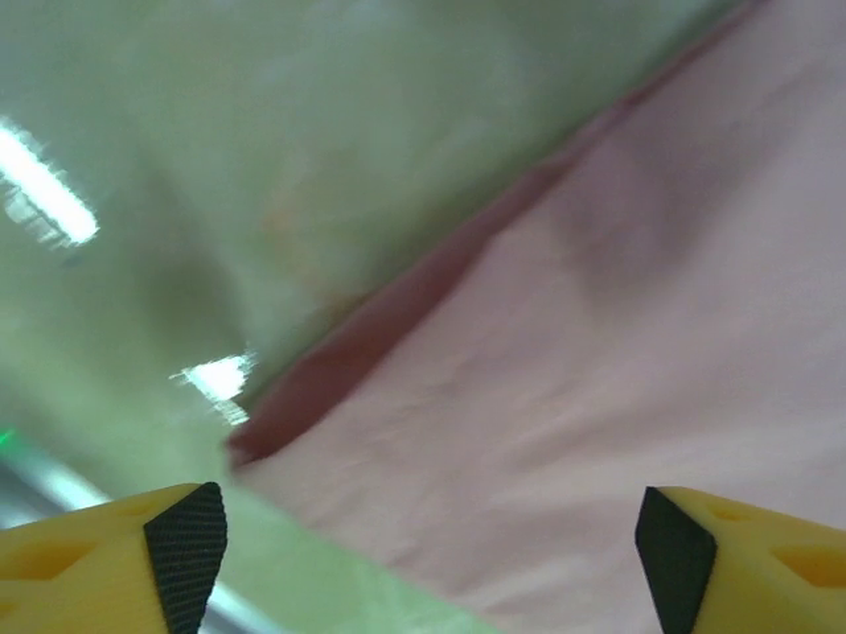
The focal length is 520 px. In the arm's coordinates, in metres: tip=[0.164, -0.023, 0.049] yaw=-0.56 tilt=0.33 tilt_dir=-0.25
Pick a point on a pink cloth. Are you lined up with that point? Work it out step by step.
Pink cloth: at (632, 330)
Going straight down, the gripper lands at: (381, 375)
Offset right in the picture: about 0.072 m
Offset up in the picture: about 0.003 m
Picture right, in the arm's axes = (cos(yaw), sin(yaw)) = (cos(-0.56), sin(-0.56)) = (0.847, -0.531)
Picture up, in the arm's axes = (-sin(yaw), cos(yaw)) = (0.531, 0.847)
Move = offset right * picture right + offset up * picture up = 0.072 * (0.847, -0.531) + 0.003 * (0.531, 0.847) = (0.063, -0.036) m
New position = tip + move = (0.164, -0.023) + (0.063, -0.036) = (0.227, -0.059) m
Length of the move = sqrt(0.063^2 + (-0.036)^2) = 0.073 m
Lined up (within 0.02 m)? 0.073 >= 0.02, so no
